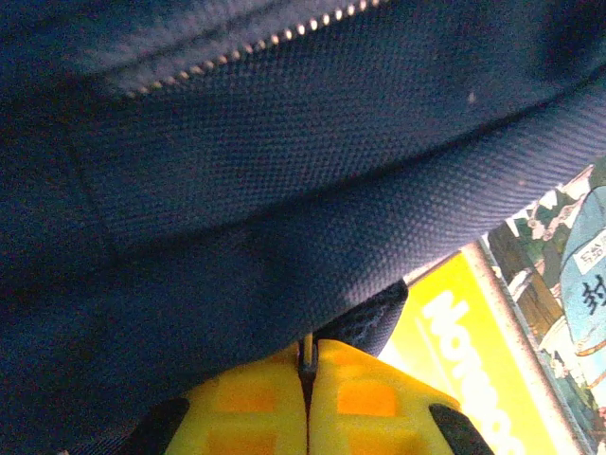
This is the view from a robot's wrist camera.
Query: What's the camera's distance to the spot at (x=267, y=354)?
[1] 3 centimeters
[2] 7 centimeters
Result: 2
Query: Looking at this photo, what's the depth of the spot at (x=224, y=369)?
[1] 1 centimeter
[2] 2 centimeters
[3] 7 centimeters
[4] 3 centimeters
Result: 3
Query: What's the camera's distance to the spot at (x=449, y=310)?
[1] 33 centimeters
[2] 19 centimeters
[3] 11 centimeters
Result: 2
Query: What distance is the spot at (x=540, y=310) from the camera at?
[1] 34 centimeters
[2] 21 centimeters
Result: 2
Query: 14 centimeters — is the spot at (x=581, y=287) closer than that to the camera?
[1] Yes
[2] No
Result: 2
